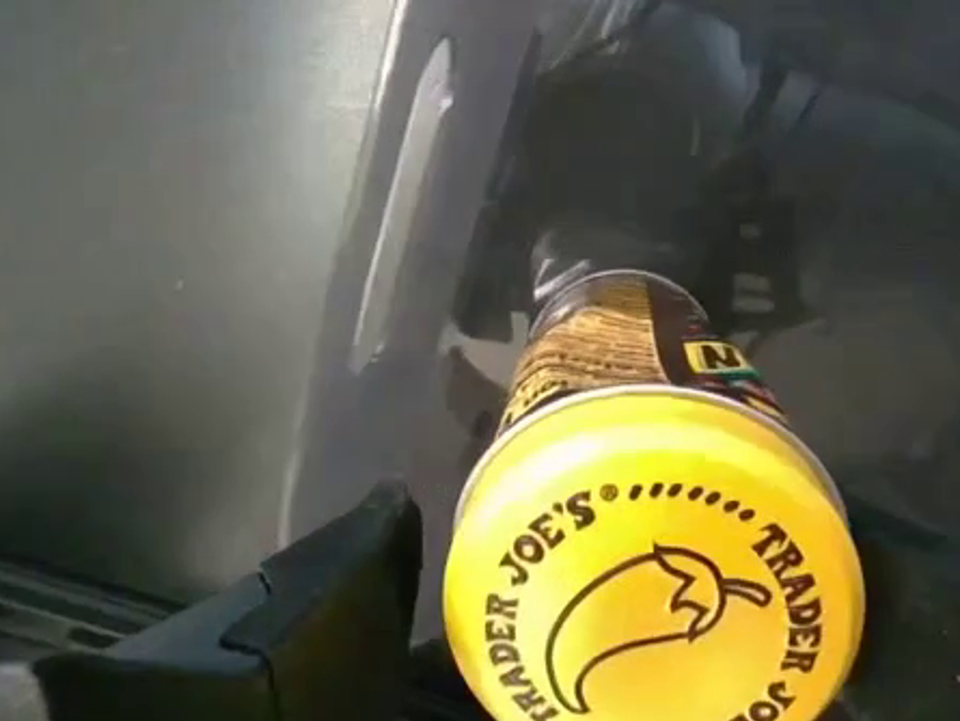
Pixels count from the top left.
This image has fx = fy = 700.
The yellow-lidded jar located at (652, 594) is located 3.3cm from the end effector's fingertips.
